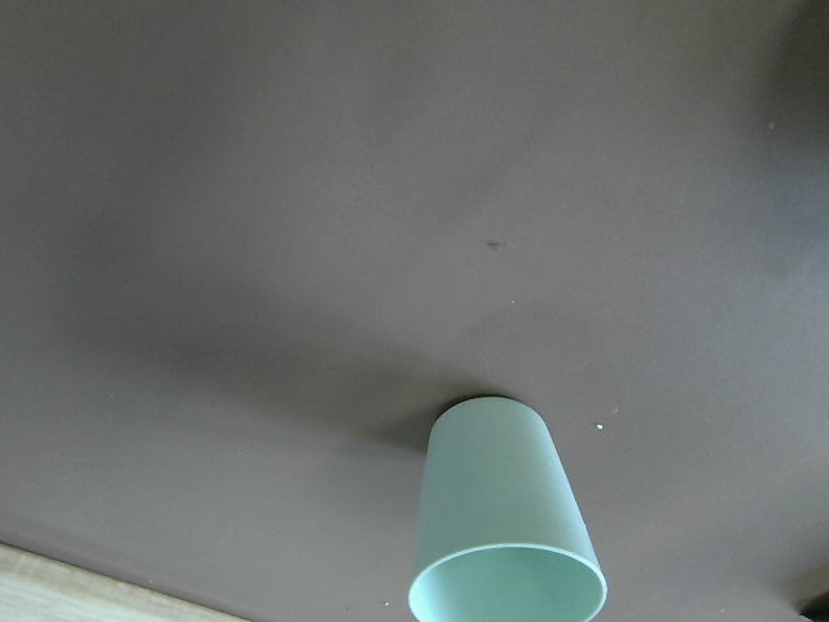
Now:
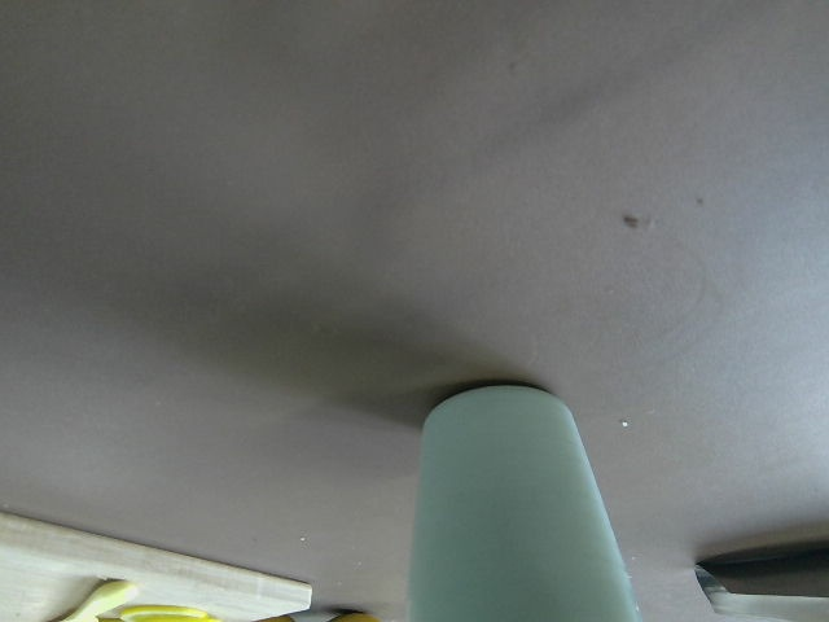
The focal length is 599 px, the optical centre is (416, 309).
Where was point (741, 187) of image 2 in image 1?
[553, 206]
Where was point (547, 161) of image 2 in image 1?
[418, 216]
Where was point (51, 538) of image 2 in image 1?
[184, 611]
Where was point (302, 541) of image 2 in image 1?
[387, 606]
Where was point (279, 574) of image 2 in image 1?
out of view
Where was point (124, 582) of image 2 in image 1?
out of view
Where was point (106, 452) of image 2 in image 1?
[212, 511]
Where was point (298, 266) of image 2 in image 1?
[298, 320]
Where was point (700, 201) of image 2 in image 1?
[531, 221]
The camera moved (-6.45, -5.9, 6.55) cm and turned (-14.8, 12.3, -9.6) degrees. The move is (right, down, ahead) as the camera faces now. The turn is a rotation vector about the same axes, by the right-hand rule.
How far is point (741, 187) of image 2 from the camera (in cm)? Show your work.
Same point in image 1: (553, 206)
Lens distortion: small
Corrected for the turn = (553, 206) rotated by (14.8, -12.3, 9.6) degrees = (457, 57)
Parallax in x = 457 - 741 = -284 px
Pixels from centre = 457 - 416 = 41 px
Depth = (focal length * move right - pixels from centre * move ahead) / parallax = (599 * (-6.45) - 41 * 6.55) / (-284) = (-3863.55 - 268.55) / (-284) = -4132.1 / (-284) = 14.5 cm
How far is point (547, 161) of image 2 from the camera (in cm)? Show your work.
Same point in image 1: (418, 216)
Lens distortion: small
Corrected for the turn = (418, 216) rotated by (14.8, -12.3, 9.6) degrees = (314, 34)
Parallax in x = 314 - 547 = -233 px
Pixels from centre = 314 - 416 = -102 px
Depth = (focal length * move right - pixels from centre * move ahead) / parallax = (599 * (-6.45) - (-102) * 6.55) / (-233) = (-3863.55 - (-668.1)) / (-233) = -3195.45 / (-233) = 13.7 cm
